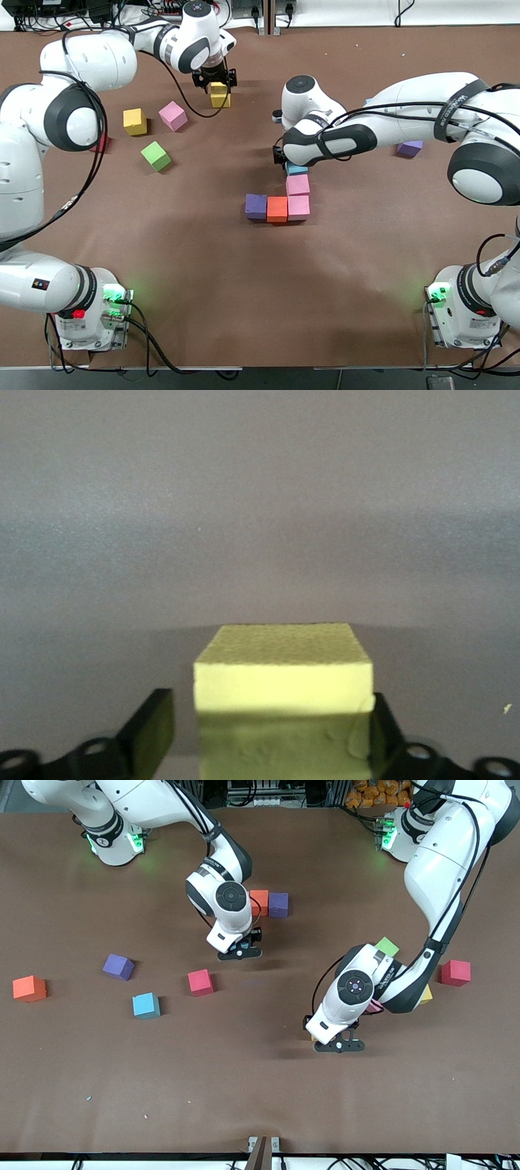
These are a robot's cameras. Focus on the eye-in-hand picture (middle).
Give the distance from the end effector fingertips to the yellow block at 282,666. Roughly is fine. 5 cm.
